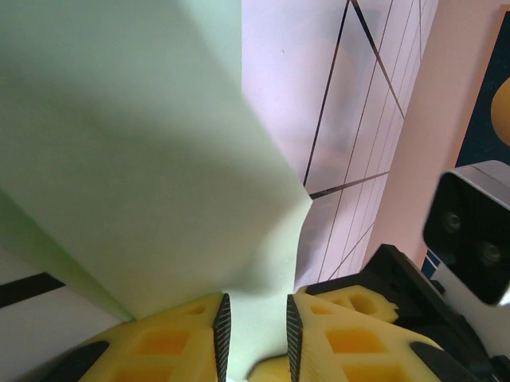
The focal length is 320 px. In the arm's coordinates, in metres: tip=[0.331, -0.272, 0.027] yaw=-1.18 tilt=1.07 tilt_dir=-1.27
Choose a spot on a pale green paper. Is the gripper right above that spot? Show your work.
Pale green paper: at (139, 158)
Going straight down, the gripper lands at: (220, 290)
Offset right in the picture ≈ -0.017 m
Offset up in the picture ≈ 0.051 m
Picture right, in the arm's axes = (cos(yaw), sin(yaw)) = (cos(-1.18), sin(-1.18)) = (0.381, -0.925)
Picture up, in the arm's axes = (-sin(yaw), cos(yaw)) = (0.925, 0.381)
Move = offset right × picture right + offset up × picture up = -0.017 × (0.381, -0.925) + 0.051 × (0.925, 0.381) = (0.041, 0.035) m
Goal = tip + move = (0.331, -0.272) + (0.041, 0.035) = (0.372, -0.237) m
Length of the move = √(0.041² + 0.035²) = 0.054 m
Lined up (within 0.02 m)? 0.054 ≥ 0.02, so no
